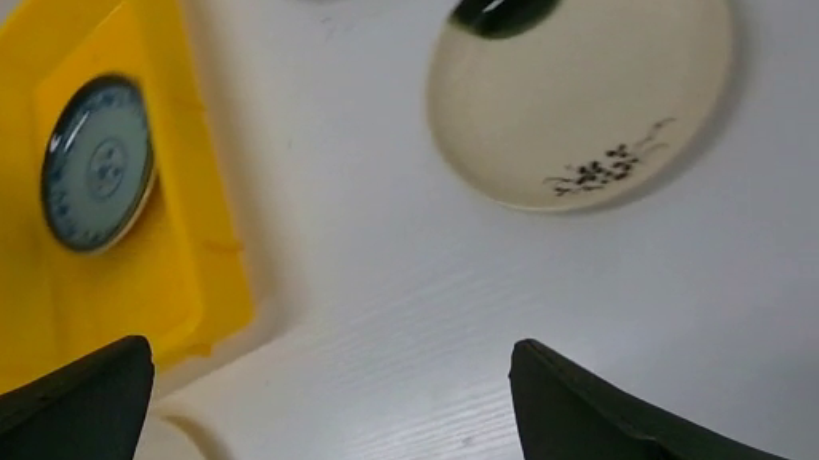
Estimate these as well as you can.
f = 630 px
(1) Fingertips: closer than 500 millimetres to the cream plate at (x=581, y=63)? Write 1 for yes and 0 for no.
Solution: 1
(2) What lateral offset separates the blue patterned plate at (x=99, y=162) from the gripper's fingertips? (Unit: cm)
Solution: It's 21.0 centimetres to the left.
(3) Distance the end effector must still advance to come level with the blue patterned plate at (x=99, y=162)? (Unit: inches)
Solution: Close to 12.9 inches.
